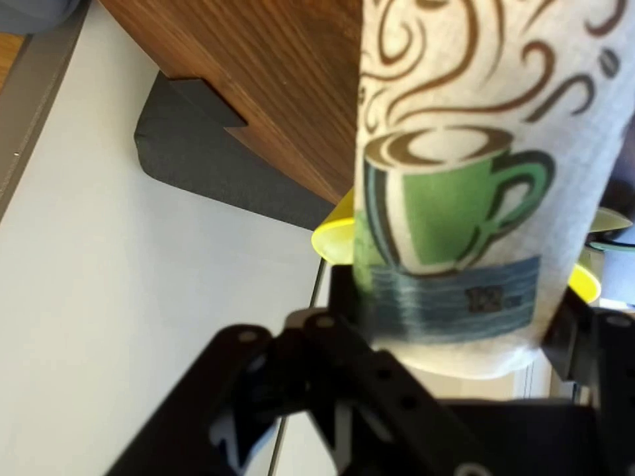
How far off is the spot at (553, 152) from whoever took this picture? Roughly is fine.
Somewhere near 4 inches.
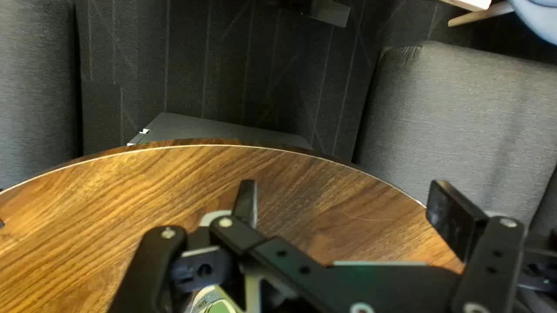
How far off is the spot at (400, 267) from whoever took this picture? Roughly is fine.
Somewhere near 4 inches.
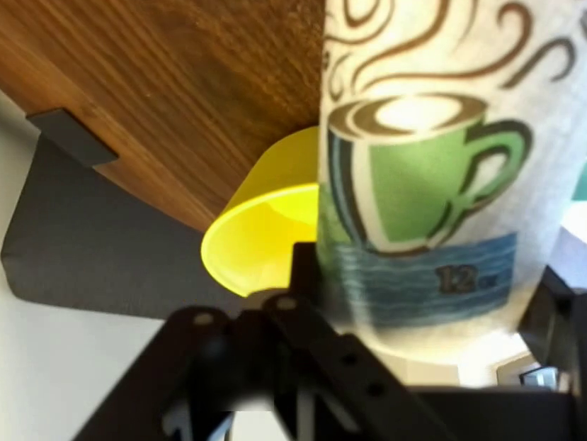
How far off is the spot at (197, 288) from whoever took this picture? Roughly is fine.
Somewhere near 56 inches.
